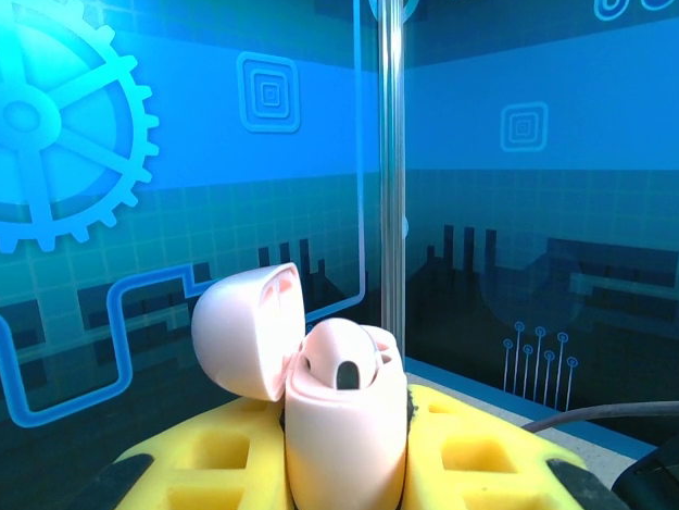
Estimate depth: point 610,274. [millimeters] Answer: 635
ok so point 304,243 and point 434,360, which one is further away from the camera in this shot Answer: point 434,360
Report the point-to-point distance between point 440,235 and point 610,274. [millimeters] Answer: 298
Need depth of point 393,223 from the camera. [millimeters] Answer: 882
Guess how far point 149,385 is from the lens. [millimeters] Answer: 584
